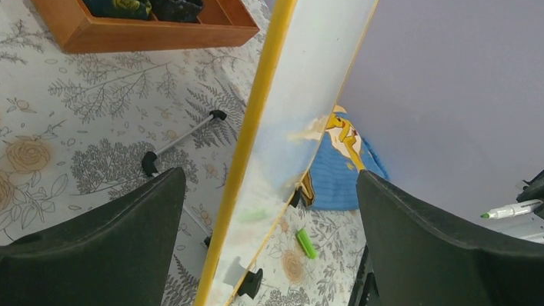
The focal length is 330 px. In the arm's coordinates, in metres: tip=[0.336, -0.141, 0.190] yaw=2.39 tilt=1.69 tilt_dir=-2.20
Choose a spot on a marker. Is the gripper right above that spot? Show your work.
Marker: pixel (514, 210)
Spot straight below the gripper: (247, 191)
Gap right in the image ≈ 0.216 m
Gap up in the image ≈ 0.062 m, after correcting for the viewing angle (in raw pixels, the point is below the landing spot)
Image right, in the arm's axes = (cos(yaw), sin(yaw)) = (cos(2.39), sin(2.39)) = (-0.731, 0.683)
Image up, in the arm's axes = (-sin(yaw), cos(yaw)) = (-0.683, -0.731)
Move = gap right * image right + gap up * image up = 0.216 * (-0.731, 0.683) + 0.062 * (-0.683, -0.731) = (-0.200, 0.102) m
New position = tip + move = (0.336, -0.141) + (-0.200, 0.102) = (0.136, -0.039) m
Distance to move = sqrt((-0.200)^2 + 0.102^2) = 0.225 m
Lined up (within 0.02 m)? 0.225 >= 0.02, so no
